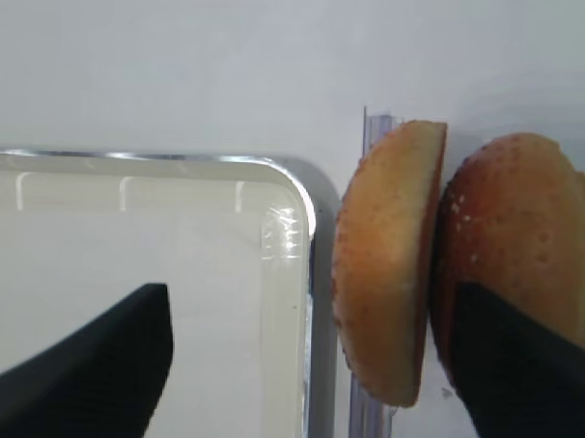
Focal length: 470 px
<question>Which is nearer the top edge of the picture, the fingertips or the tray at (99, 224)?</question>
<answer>the tray at (99, 224)</answer>
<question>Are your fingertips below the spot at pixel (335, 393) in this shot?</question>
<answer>no</answer>
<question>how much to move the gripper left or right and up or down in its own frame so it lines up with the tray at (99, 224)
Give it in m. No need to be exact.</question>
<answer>0.11 to the left / 0.03 down</answer>
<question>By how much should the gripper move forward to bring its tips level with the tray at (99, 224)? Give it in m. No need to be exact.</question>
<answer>0.13</answer>
